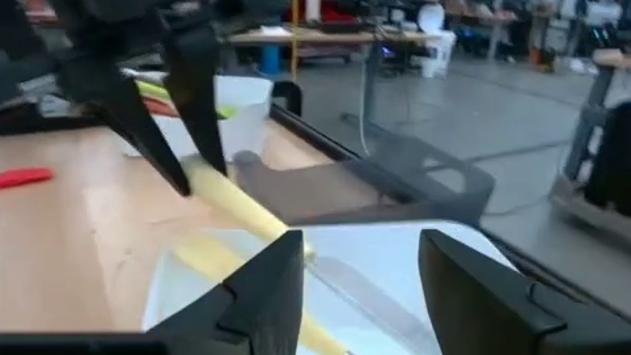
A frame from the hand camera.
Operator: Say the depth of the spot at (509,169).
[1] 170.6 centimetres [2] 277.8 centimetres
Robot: 2
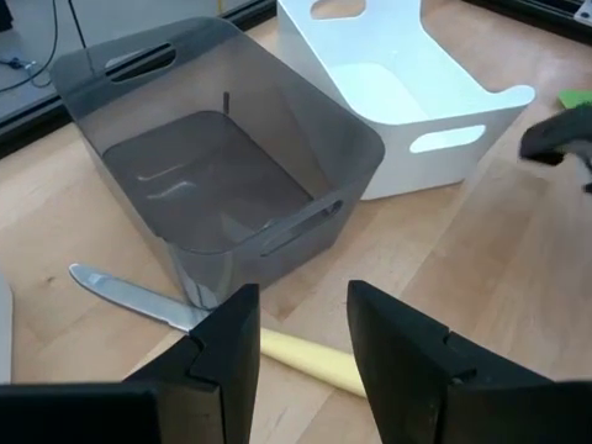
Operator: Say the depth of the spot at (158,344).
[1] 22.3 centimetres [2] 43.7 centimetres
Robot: 1
